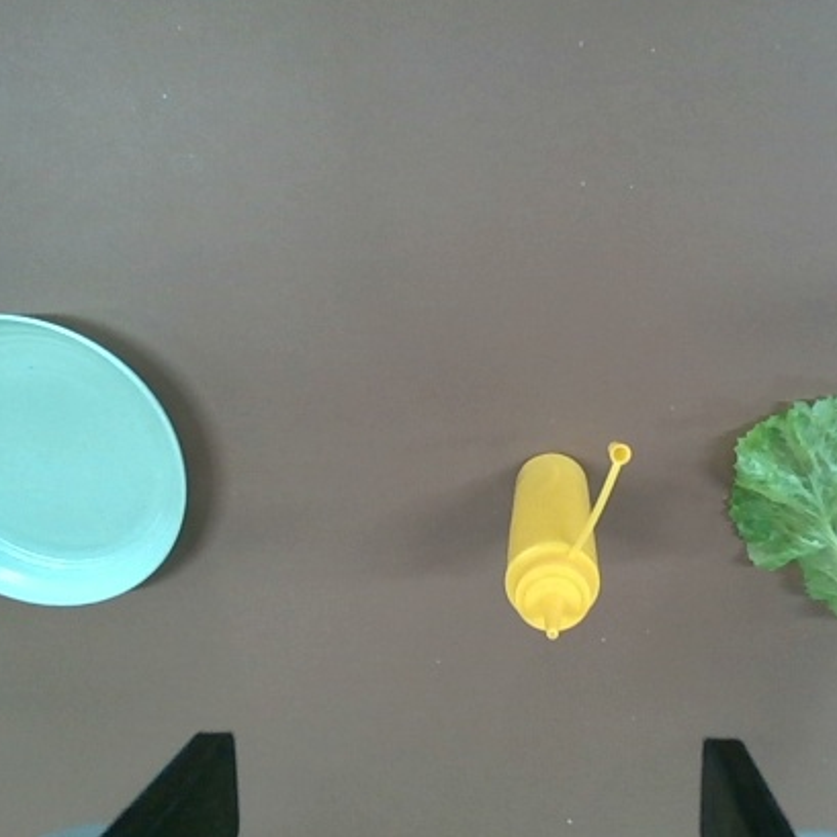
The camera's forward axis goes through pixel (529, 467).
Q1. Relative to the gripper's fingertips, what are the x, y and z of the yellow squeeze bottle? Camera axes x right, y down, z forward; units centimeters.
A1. (2.3, -0.8, 21.9)

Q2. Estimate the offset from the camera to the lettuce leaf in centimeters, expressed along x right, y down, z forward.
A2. (18.5, 0.4, 49.9)

